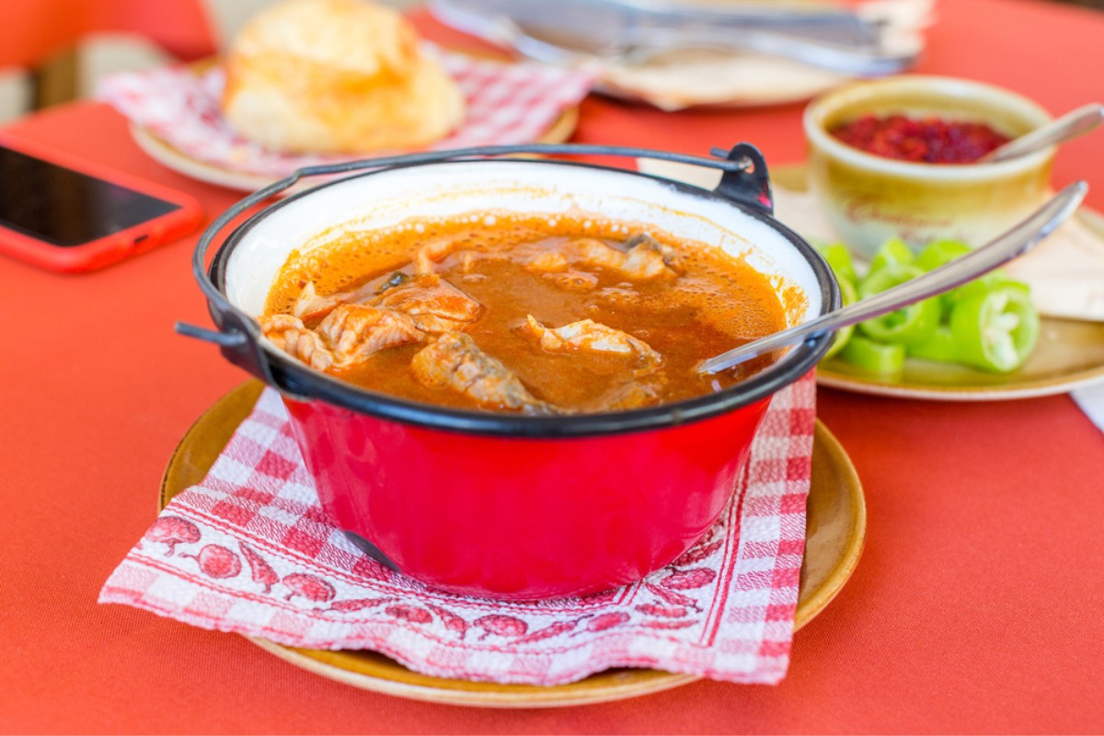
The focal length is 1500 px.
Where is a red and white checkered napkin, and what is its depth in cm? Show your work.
Location: (370, 606)
Endpoints: (121, 568), (795, 584)
Span in pixels = sqrt((795 - 121)^2 + (584 - 568)^2) = 674 px
Actual span: about 19.6 cm
Distance from the camera = focal length * actual span / span in pixels = 1500 * 19.6 / 674 = 43.6 cm
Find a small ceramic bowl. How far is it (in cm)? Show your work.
Location: (914, 186)
Endpoints: (808, 166), (1049, 166)
Span in pixels = 1049 - 808 = 241 px
Actual span: about 10.4 cm
Distance from the camera = focal length * actual span / span in pixels = 1500 * 10.4 / 241 = 64.7 cm
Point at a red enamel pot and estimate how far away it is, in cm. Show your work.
Location: (513, 463)
Endpoints: (182, 330), (765, 405)
Span in pixels = sqrt((765 - 182)^2 + (405 - 330)^2) = 588 px
Actual span: about 16.7 cm
Distance from the camera = focal length * actual span / span in pixels = 1500 * 16.7 / 588 = 42.6 cm
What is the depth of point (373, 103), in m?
0.79
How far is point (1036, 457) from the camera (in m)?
0.54
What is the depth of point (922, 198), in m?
0.64
